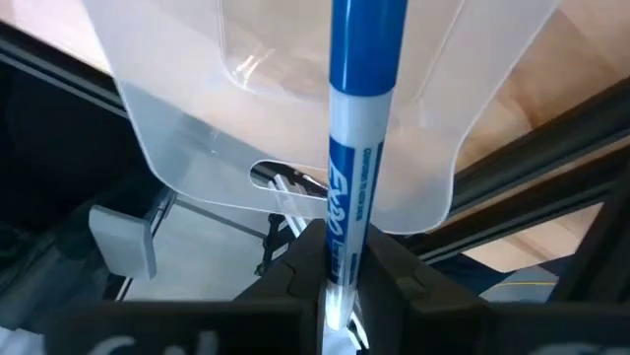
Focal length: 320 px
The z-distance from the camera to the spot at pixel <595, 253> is 0.143 m.
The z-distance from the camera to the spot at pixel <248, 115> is 0.226 m.
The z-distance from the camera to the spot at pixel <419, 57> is 0.168 m.
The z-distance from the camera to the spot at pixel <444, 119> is 0.164 m.
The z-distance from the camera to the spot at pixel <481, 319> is 0.040 m.
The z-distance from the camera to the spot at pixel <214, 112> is 0.230 m.
